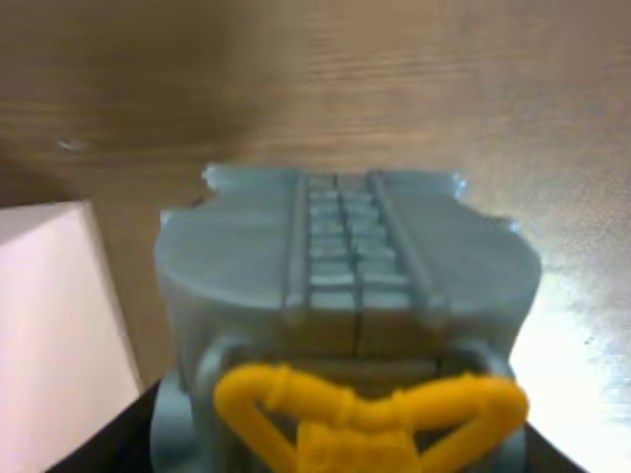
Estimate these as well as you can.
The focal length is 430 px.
depth at pixel (113, 91): 190 mm.
farther from lens, pixel (614, 422) or pixel (356, 24): Pixel (614, 422).
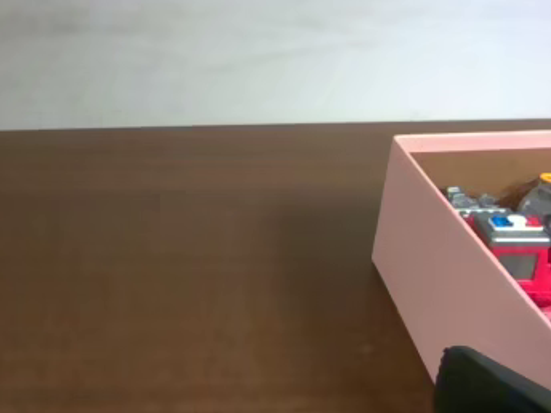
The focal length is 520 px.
depth at pixel (223, 37): 575 mm.
farther from lens, pixel (306, 375) or pixel (36, 74): Pixel (36, 74).
